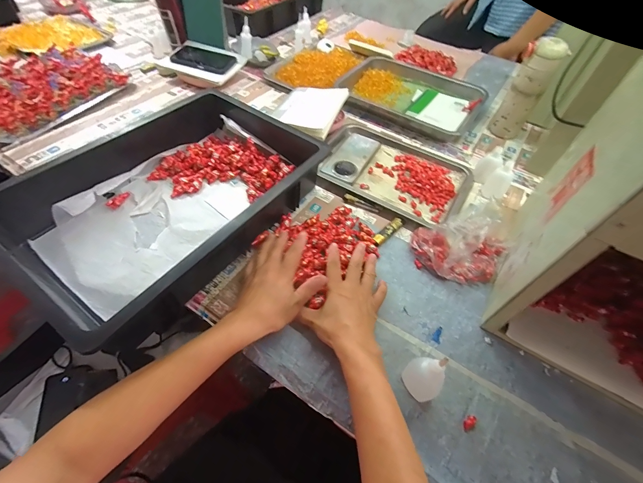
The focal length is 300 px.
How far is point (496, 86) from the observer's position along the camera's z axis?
873 millimetres

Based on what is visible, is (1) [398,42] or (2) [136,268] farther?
(1) [398,42]

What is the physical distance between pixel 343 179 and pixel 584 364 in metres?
0.466

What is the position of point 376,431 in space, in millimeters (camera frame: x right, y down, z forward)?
(55, 188, 301)

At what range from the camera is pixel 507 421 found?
1.208 feet

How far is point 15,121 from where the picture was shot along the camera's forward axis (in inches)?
25.22

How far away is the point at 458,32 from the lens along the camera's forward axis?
1174 millimetres

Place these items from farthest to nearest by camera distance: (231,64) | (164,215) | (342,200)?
(231,64) → (342,200) → (164,215)

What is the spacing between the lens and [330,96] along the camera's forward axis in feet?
2.351

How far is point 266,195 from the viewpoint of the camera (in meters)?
0.456

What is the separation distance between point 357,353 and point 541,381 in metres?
0.263

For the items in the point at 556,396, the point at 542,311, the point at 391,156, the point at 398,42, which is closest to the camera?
the point at 556,396

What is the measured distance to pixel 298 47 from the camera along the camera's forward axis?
93.6 cm

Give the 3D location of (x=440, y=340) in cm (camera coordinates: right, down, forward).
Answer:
(16.8, 13.9, 42.9)

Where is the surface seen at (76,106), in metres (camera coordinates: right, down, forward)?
(-0.580, -0.318, 0.719)

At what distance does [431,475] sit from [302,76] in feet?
2.841

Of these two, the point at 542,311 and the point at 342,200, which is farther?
the point at 342,200

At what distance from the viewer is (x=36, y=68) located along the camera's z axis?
733mm

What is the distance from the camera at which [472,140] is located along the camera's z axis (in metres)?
0.734

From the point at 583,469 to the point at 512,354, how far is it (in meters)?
0.131

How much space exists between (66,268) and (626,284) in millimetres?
830

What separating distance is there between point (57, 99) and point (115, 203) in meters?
0.390

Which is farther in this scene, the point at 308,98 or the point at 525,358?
the point at 308,98
